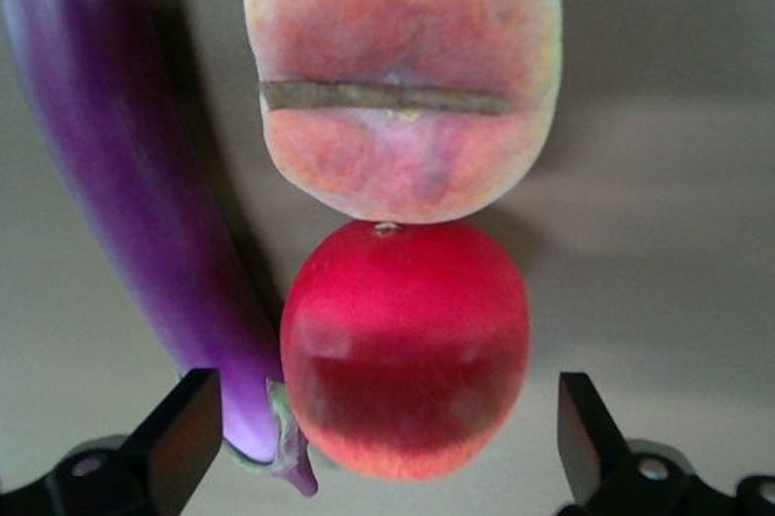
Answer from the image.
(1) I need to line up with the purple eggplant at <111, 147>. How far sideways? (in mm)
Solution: 86 mm to the left
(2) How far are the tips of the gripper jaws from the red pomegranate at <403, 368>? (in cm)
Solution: 2 cm
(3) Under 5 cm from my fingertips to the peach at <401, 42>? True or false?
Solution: false
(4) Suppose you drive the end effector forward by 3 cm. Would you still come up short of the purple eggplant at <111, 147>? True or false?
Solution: false
